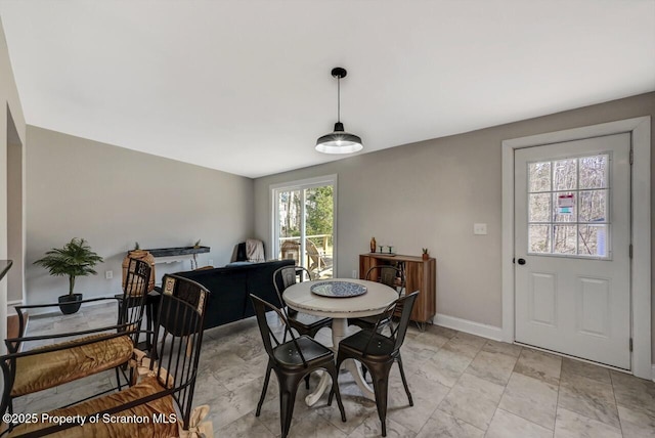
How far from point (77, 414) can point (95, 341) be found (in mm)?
274

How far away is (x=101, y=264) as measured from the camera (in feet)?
14.5

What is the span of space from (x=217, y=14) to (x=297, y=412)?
262 cm

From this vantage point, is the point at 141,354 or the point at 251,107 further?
the point at 251,107

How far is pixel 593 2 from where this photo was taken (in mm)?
1419

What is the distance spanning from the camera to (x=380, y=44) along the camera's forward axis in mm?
1799

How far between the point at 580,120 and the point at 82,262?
6.17m

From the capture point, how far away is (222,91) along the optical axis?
2545mm

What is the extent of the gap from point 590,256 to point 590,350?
0.86 meters

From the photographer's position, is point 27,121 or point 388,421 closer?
point 388,421

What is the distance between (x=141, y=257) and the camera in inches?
167

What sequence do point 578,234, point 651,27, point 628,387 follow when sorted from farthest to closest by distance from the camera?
point 578,234 > point 628,387 > point 651,27

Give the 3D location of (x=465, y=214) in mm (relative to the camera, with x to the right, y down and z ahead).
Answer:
(1602, -54, 3127)

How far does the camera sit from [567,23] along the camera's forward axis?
1.54 m

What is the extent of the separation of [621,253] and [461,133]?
5.96 feet

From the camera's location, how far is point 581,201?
2479 mm

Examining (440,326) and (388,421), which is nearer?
(388,421)

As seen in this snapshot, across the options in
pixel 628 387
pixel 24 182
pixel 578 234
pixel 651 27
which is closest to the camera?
pixel 651 27

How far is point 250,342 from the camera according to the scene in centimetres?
290

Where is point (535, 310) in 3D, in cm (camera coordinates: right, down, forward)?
(210, 92, 271)

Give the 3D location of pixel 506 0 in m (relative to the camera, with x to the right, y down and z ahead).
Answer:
(0.95, -1.17, 1.44)

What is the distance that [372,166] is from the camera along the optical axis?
4.00 meters

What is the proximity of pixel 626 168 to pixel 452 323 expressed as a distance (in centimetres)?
219
